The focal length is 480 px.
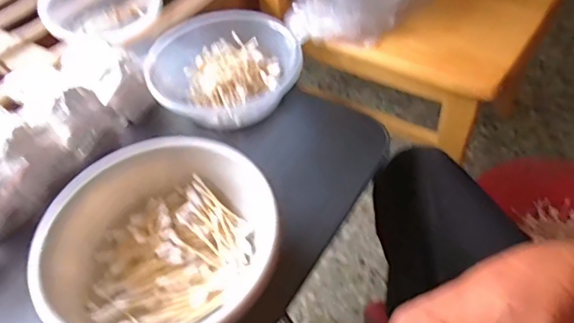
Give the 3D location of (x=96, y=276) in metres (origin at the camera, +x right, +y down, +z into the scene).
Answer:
(-0.164, 0.099, 0.429)

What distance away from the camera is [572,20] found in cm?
132.0

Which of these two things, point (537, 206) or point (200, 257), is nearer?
point (200, 257)

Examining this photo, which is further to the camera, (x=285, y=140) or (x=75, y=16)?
(x=75, y=16)

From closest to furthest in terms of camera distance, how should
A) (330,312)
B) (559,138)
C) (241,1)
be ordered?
1. (241,1)
2. (330,312)
3. (559,138)

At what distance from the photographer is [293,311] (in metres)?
0.926

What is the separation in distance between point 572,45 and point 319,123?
102.7cm

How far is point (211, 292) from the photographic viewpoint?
413mm

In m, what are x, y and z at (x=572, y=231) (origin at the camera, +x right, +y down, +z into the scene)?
(0.549, 0.135, 0.919)

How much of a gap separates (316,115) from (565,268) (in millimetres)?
357

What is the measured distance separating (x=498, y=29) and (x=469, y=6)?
7.6 centimetres

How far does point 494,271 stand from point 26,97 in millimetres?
492

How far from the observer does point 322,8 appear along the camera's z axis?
727 mm

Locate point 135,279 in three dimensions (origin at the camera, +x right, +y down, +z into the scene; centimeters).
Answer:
(-12.9, 10.1, 42.6)

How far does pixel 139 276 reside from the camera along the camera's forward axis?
0.428 meters

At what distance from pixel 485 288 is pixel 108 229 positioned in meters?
0.335

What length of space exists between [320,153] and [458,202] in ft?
0.513

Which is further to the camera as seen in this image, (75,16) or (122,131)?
(75,16)

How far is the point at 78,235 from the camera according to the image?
1.378 ft

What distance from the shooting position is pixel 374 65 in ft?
2.416

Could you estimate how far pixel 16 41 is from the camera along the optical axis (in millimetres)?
772

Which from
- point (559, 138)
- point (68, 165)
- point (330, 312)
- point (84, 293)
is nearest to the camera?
point (84, 293)

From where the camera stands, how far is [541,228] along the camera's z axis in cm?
92.4
